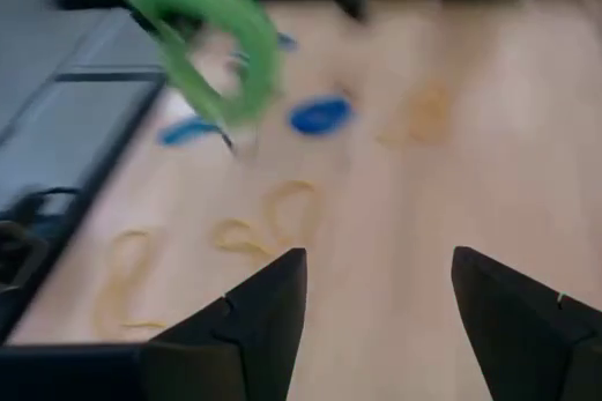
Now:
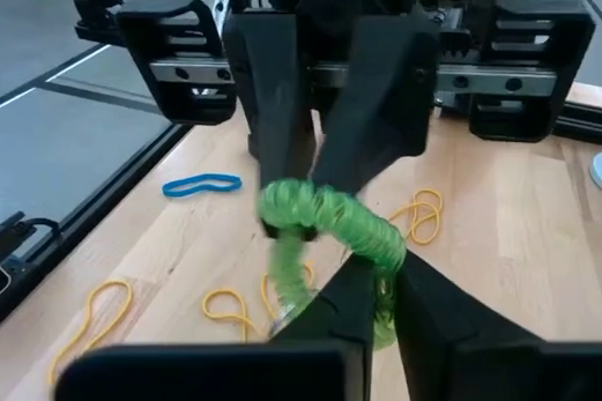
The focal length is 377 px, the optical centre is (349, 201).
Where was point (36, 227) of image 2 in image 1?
[49, 196]
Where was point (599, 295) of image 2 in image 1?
out of view
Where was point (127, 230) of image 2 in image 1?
[135, 183]
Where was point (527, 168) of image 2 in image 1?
[543, 36]
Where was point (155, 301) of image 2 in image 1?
[170, 242]
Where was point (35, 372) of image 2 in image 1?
[79, 317]
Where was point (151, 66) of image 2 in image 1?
moved
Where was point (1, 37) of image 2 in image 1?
[16, 35]
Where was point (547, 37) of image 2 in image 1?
out of view
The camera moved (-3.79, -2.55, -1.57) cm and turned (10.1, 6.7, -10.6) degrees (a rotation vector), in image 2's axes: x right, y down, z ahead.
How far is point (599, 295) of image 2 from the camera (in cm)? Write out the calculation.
Match in image 1: out of view, so can't triangulate
Depth: about 34.6 cm
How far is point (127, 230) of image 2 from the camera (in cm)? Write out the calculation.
Match in image 1: (135, 183)
Lens distortion: small
Corrected for the turn = (135, 183) rotated by (-10.1, -6.7, 10.6) degrees = (74, 204)
Parallax in x = 74 - 127 = -53 px
Pixels from centre = 74 - 349 = -275 px
Depth = (focal length * move right - pixels from centre * move ahead) / parallax = (377 * (-3.79) - (-275) * (-1.57)) / (-53) = (-1428.83 - 431.75) / (-53) = -1860.58 / (-53) = 35.1 cm
